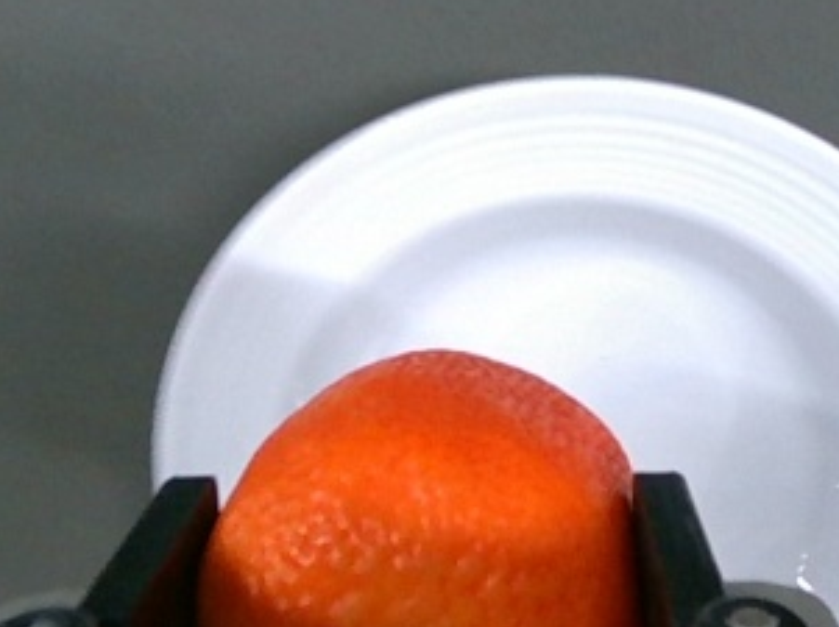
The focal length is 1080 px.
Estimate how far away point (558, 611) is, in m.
0.13
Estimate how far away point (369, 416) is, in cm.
14.6
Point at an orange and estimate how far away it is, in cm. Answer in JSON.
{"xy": [422, 622], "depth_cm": 12.9}
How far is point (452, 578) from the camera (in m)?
0.13
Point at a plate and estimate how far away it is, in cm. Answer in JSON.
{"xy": [650, 246], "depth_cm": 27.8}
